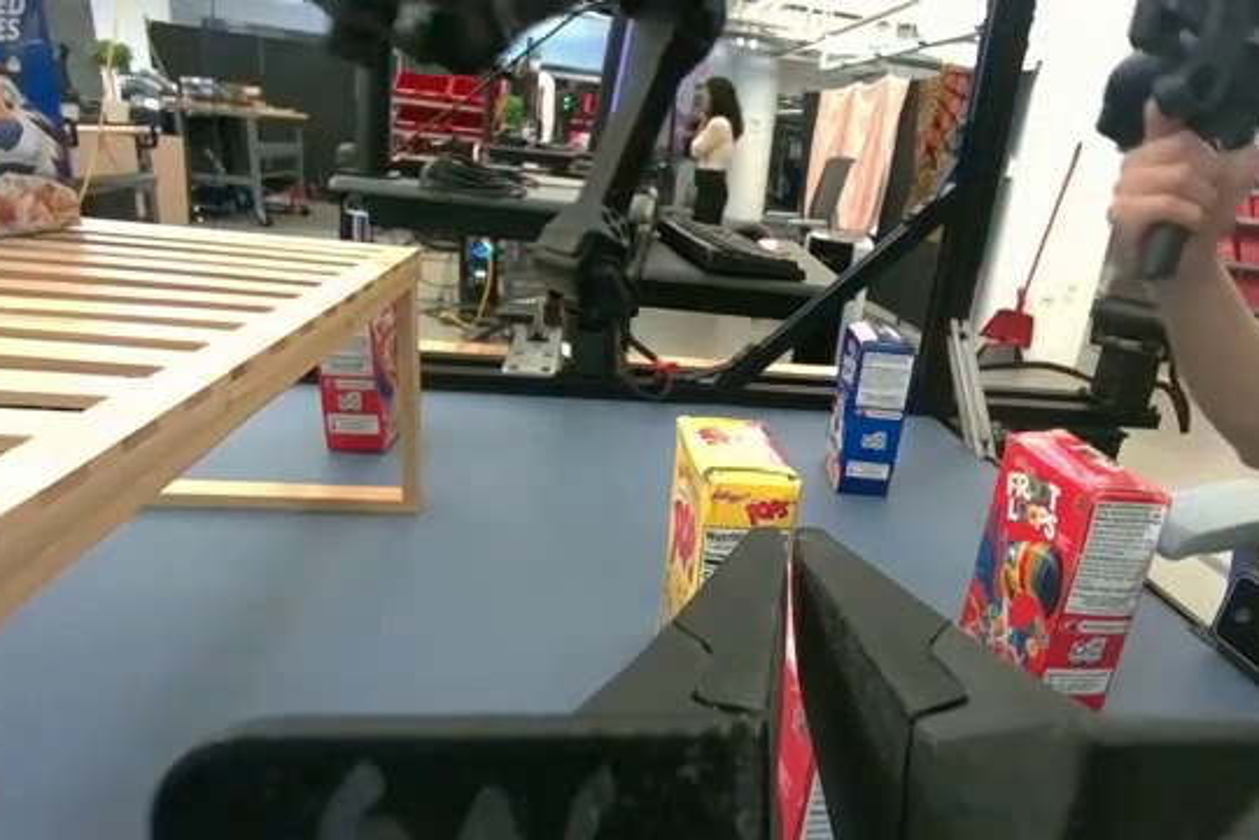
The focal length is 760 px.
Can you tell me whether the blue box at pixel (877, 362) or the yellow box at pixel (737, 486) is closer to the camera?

yellow box

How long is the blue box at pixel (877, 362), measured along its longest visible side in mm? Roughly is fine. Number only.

136

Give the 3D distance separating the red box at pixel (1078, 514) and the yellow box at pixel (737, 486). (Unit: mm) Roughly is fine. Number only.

161

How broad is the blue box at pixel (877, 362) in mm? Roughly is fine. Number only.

54

